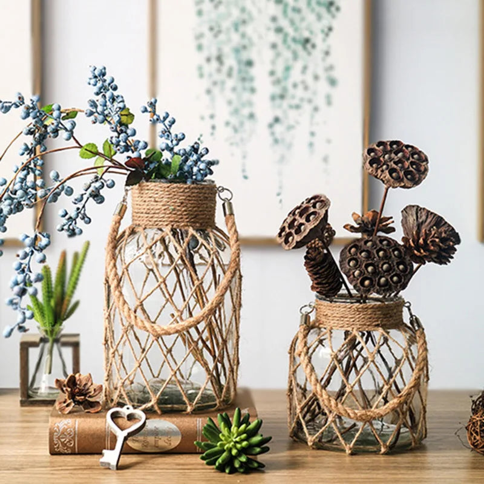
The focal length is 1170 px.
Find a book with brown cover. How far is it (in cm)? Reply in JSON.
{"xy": [145, 441], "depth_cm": 120.8}
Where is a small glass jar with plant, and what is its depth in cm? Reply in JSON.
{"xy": [364, 319], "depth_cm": 119.9}
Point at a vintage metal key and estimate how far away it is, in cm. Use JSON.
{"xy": [121, 434], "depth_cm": 118.3}
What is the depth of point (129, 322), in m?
1.206
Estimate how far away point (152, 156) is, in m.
1.249
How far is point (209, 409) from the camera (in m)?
1.238
